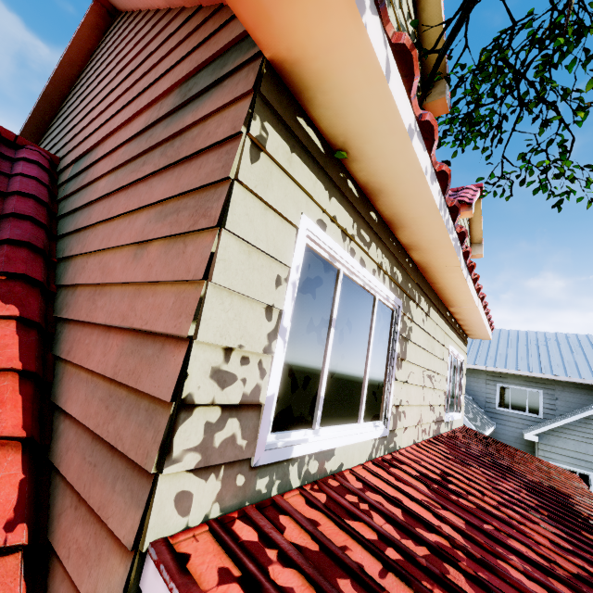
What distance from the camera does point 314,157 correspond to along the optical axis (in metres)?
1.88

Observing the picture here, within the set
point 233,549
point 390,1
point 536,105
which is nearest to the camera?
point 233,549

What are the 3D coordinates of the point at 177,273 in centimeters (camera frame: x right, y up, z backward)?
(-55, 11, -138)

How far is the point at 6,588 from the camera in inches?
45.9

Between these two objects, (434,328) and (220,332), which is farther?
(434,328)

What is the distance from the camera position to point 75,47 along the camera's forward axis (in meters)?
4.79

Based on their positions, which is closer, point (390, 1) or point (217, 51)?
point (217, 51)

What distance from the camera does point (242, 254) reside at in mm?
1407

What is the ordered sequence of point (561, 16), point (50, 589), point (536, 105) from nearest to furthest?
point (50, 589), point (561, 16), point (536, 105)

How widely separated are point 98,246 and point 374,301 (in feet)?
7.48

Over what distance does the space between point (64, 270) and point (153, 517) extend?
86.3 inches

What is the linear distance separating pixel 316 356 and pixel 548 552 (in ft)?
7.22

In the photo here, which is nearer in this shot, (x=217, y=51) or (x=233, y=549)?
(x=233, y=549)

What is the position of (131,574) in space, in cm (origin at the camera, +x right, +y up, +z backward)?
(-58, -97, -103)

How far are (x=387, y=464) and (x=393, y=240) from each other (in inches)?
84.7

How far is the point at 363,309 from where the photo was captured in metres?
2.63

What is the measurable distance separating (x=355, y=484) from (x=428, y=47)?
4.87 metres

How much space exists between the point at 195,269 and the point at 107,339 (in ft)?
2.49

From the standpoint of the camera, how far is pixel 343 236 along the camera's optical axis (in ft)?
7.25

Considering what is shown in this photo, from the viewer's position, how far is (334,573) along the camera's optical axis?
1230mm

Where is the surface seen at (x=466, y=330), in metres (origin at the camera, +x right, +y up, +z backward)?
(4.00, -0.80, -6.98)

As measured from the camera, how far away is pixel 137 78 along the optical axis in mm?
2748

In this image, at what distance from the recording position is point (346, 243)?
2.24 m
